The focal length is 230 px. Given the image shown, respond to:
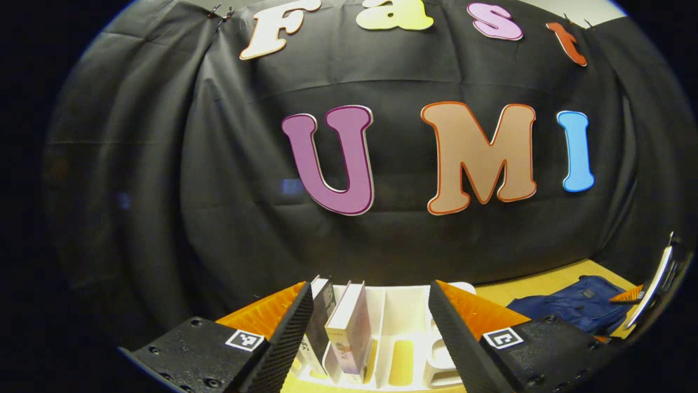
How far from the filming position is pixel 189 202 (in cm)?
53.7

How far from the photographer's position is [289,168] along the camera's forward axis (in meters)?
0.621

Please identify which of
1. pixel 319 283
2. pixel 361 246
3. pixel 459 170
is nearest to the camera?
pixel 319 283

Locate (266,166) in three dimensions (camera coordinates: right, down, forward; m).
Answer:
(-0.241, -0.096, 0.620)

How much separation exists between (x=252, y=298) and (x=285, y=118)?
0.662m

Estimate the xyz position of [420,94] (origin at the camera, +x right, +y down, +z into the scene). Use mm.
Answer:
(174, -291, 488)

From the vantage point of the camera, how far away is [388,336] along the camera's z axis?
42.3 centimetres

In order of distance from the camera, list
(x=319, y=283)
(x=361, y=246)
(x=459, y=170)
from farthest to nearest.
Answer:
1. (x=361, y=246)
2. (x=459, y=170)
3. (x=319, y=283)

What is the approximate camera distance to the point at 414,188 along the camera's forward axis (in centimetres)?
53.8

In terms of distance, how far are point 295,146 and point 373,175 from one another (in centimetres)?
23.3

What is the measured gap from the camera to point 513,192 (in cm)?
47.7

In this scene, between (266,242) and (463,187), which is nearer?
(463,187)

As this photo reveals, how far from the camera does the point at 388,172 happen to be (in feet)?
1.782

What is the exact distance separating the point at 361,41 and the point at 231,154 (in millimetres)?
532

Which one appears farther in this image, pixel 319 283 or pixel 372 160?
pixel 372 160

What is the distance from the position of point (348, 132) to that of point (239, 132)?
35.6cm

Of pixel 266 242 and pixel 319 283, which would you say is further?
pixel 266 242

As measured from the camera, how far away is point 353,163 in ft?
1.649

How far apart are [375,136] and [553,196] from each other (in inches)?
22.10

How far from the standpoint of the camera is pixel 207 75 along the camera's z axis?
1.756 ft

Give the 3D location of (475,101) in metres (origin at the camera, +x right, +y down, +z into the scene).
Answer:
(0.319, -0.276, 0.457)

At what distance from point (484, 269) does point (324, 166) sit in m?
0.585

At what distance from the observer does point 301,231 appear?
0.661 metres
